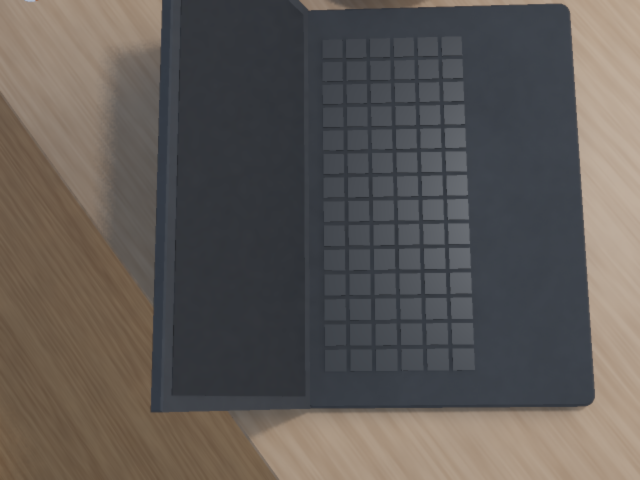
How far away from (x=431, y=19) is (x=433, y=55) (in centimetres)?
3.1

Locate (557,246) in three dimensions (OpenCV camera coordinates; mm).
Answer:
(180, 5, 656)

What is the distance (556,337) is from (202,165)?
298mm

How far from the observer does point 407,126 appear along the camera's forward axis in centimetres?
67.9

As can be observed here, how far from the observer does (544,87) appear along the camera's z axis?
0.68 m

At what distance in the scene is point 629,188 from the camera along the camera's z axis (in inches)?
26.52

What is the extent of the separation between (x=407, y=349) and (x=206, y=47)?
26.5 cm

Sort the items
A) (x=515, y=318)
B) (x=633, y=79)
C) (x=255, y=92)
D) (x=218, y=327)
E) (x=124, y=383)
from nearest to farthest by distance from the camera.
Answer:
1. (x=218, y=327)
2. (x=255, y=92)
3. (x=515, y=318)
4. (x=633, y=79)
5. (x=124, y=383)

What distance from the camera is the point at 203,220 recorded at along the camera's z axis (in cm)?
52.2

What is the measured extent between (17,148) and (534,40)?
1.17 metres

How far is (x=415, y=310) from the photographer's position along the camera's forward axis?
65.1 cm

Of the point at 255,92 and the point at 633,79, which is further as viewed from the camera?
the point at 633,79

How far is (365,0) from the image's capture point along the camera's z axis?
712mm

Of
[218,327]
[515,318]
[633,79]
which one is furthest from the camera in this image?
[633,79]

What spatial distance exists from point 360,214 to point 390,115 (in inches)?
3.26

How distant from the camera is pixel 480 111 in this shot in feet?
2.23

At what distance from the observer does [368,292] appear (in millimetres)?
655

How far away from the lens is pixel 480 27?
0.69 metres

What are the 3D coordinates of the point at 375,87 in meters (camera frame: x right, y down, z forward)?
(0.044, -0.121, 0.685)

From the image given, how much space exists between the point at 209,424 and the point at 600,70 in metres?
1.01

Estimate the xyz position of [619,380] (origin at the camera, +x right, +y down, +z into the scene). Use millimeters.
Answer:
(224, 105, 647)
